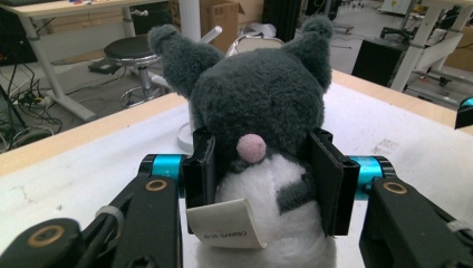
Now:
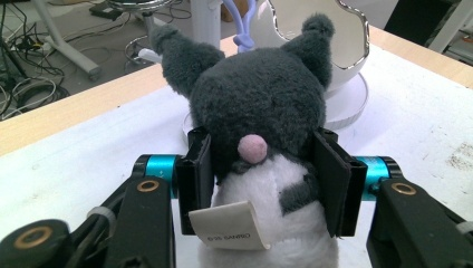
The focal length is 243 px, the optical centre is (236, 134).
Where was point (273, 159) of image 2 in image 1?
moved
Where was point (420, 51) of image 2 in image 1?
[361, 83]
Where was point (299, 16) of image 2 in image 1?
hidden
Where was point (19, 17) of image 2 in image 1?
[27, 74]
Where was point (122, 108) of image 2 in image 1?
[132, 127]
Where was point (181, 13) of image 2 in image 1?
hidden
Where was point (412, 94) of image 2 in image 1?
[351, 110]
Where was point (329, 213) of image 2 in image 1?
on the gripper
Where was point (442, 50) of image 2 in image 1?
[402, 89]
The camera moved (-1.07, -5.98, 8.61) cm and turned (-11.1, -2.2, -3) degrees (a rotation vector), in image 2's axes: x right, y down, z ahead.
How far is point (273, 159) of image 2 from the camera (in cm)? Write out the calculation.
In image 1: it moved, so can't triangulate
Estimated depth ≈ 8.3 cm
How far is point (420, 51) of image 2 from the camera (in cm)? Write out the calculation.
In image 1: (361, 83)
Lens distortion: small
Corrected for the turn = (361, 83) rotated by (11.1, 2.2, 3) degrees = (385, 37)
Shift in x = 385 − 420 = -35 px
Pixels from centre = 385 − 236 = 149 px
Depth = (focal length × move right − pixels from centre × move ahead) ÷ shift = (243 × (-1.07) − 149 × 8.61) ÷ (-35) = (-260.01 − 1282.89) ÷ (-35) = -1542.9 ÷ (-35) = 44.1 cm
